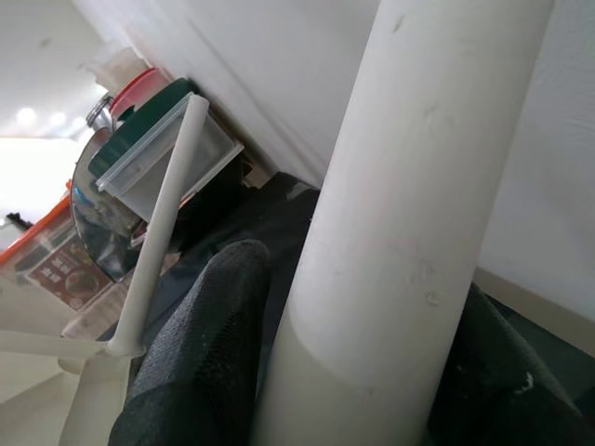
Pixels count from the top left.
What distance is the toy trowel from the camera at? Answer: not in the image
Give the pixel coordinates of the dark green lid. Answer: (x=134, y=131)
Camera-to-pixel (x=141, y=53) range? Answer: approximately 1.156 meters
